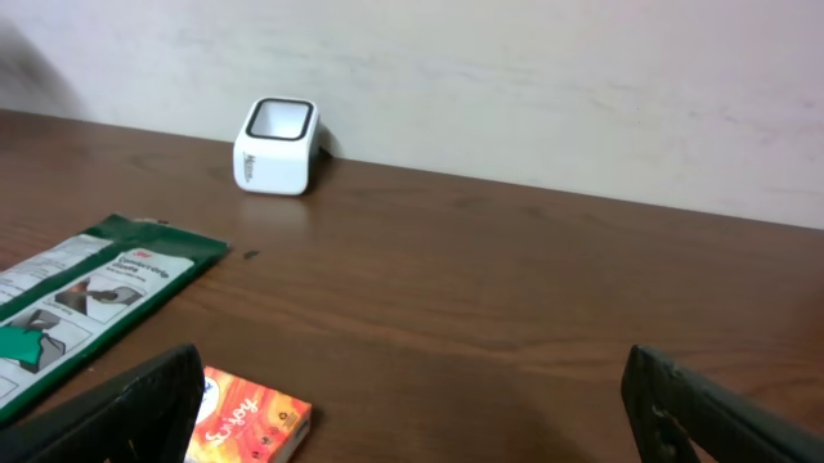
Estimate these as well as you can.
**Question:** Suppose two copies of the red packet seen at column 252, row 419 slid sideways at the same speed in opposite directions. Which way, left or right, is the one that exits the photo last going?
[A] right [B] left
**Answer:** A

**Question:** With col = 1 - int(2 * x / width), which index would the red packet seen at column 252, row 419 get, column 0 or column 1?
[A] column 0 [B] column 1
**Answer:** B

